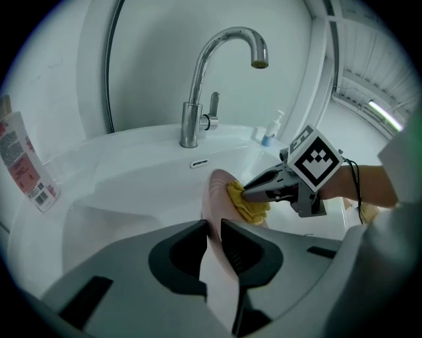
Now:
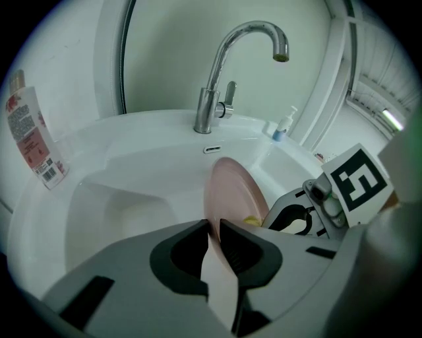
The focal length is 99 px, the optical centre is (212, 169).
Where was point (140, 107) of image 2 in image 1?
[127, 123]
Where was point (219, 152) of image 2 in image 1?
[206, 166]
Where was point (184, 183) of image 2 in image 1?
[174, 199]
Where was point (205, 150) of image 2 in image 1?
[192, 165]
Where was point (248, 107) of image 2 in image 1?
[235, 115]
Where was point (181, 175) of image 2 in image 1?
[170, 192]
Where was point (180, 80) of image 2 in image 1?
[165, 94]
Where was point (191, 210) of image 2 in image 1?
hidden
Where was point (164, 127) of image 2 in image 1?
[150, 144]
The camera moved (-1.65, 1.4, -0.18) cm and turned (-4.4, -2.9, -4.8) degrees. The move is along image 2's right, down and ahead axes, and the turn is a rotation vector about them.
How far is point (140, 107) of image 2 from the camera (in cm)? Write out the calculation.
Same point in image 1: (127, 123)
Lens distortion: too large to triangulate
Depth ≈ 28.3 cm
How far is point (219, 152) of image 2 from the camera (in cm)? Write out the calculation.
Same point in image 1: (206, 166)
Lens distortion: small
Without the rotation = (206, 166) rotated by (4.4, 2.9, 4.8) degrees = (212, 158)
Shift in x = 212 - 219 = -7 px, too small to triangulate
Depth ≈ 26.3 cm
